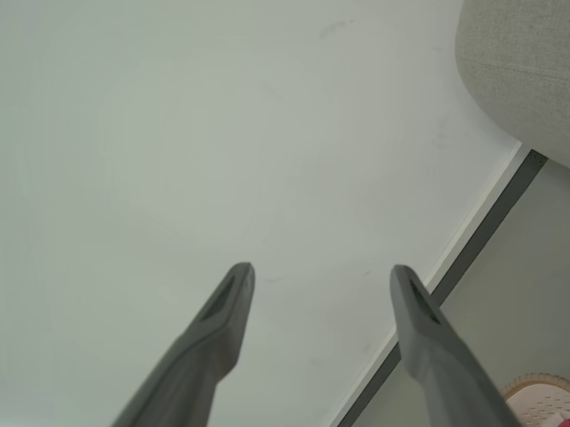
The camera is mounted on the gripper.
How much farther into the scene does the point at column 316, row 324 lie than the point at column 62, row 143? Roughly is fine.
Around 175 millimeters, I think.
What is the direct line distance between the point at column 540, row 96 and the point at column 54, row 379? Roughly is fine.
It's about 998 millimeters.
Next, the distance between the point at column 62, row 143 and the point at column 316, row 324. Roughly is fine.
Around 549 millimeters, point to point.
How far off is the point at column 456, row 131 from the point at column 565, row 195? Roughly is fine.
Straight line: 206 millimeters.
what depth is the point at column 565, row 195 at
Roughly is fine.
The point at column 565, row 195 sits about 510 millimeters away.
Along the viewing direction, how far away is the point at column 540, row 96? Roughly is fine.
Its depth is about 245 millimeters.
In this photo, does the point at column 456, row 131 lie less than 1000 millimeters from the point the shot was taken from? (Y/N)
Y
